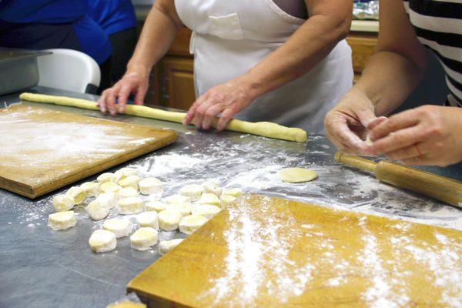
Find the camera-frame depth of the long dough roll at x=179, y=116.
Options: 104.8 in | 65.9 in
65.9 in

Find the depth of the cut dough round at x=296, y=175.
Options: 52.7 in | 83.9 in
52.7 in

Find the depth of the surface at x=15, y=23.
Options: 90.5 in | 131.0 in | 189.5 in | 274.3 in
90.5 in

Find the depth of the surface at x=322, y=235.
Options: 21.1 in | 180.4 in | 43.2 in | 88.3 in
43.2 in

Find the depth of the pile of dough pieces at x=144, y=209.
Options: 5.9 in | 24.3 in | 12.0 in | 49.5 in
49.5 in

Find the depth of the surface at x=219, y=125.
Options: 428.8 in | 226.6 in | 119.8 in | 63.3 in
63.3 in

